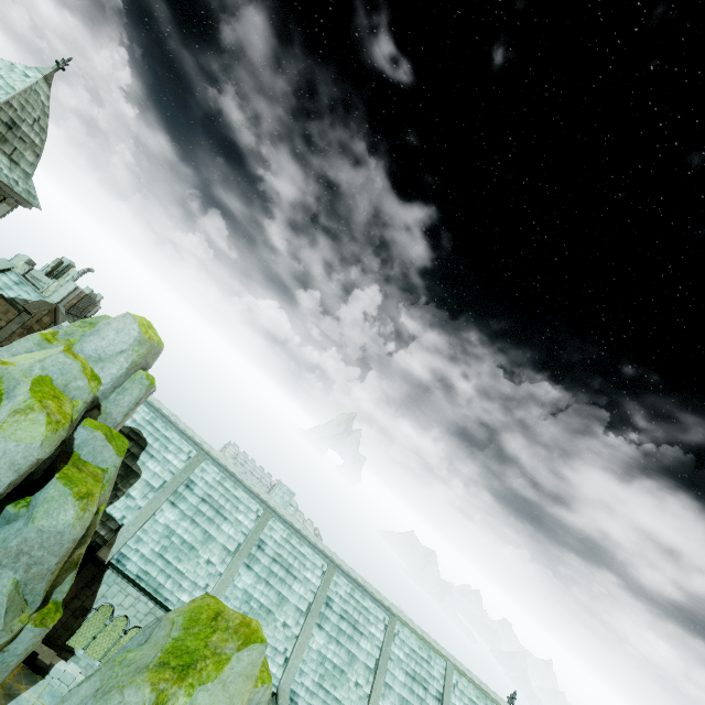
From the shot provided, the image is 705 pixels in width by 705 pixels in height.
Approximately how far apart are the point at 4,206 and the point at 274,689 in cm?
2893

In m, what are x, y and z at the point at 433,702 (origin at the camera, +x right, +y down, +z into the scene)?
(5.49, 23.73, 23.92)

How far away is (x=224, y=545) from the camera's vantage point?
70.6 ft

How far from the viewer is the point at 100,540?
18.1 m

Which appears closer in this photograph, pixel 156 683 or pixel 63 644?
pixel 156 683

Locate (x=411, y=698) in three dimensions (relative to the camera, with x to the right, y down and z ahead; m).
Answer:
(3.88, 22.79, 23.19)

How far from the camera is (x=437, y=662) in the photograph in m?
25.7

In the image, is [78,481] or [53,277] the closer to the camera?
[78,481]

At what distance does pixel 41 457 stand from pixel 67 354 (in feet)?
11.6

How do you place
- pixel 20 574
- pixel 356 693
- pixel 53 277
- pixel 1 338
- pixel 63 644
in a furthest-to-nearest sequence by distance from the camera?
1. pixel 53 277
2. pixel 1 338
3. pixel 356 693
4. pixel 63 644
5. pixel 20 574

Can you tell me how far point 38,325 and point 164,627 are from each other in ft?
85.2

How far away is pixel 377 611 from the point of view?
2500 centimetres

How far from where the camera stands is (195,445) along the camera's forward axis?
928 inches

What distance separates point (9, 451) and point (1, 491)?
4.00 ft

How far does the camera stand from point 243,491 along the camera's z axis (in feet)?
78.7

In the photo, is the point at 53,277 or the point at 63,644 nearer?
the point at 63,644

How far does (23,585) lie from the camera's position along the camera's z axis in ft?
33.8

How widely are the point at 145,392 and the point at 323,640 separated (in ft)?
62.3

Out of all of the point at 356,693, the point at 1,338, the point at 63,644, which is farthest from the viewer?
the point at 1,338

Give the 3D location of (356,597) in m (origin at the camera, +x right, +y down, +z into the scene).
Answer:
(0.27, 17.14, 24.66)

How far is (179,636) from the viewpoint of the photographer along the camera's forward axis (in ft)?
34.8

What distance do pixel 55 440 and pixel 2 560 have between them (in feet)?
11.6

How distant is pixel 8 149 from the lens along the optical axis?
16641 mm
